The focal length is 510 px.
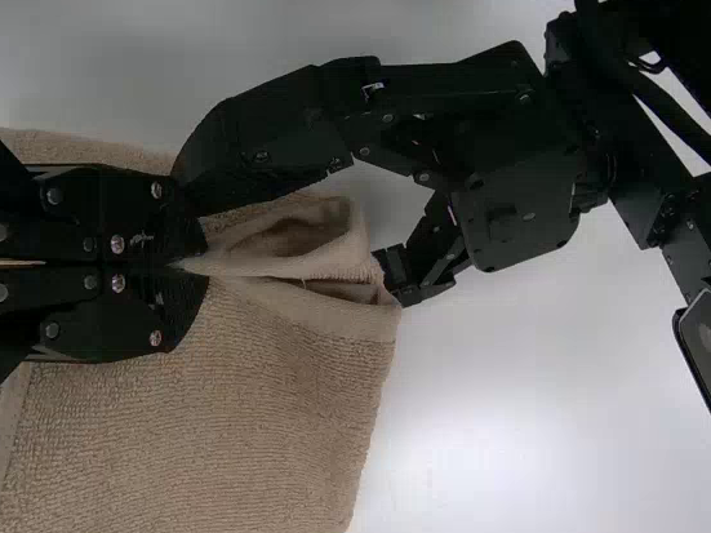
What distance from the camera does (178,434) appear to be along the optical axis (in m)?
0.264

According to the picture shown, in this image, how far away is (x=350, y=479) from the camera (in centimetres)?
29.2

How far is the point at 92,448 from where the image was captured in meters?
0.246

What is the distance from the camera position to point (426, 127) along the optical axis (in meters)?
0.178

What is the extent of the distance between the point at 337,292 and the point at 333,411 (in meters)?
0.068

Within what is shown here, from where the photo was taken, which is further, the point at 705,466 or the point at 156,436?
the point at 705,466

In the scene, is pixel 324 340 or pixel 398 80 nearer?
pixel 398 80

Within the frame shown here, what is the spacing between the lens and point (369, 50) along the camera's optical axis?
276mm

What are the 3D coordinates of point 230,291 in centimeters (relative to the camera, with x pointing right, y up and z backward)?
(-6.3, -1.2, -26.1)

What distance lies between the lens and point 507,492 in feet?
1.221

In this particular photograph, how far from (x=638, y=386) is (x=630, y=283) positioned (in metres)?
0.090

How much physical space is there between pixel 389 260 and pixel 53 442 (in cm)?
18.3

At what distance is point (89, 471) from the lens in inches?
9.70

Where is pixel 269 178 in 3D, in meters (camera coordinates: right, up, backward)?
(-0.030, 0.031, -0.178)

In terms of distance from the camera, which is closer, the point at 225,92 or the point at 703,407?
the point at 225,92

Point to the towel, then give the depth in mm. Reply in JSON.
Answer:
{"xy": [217, 432], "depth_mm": 270}

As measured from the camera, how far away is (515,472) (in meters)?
0.371

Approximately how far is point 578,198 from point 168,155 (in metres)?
0.193
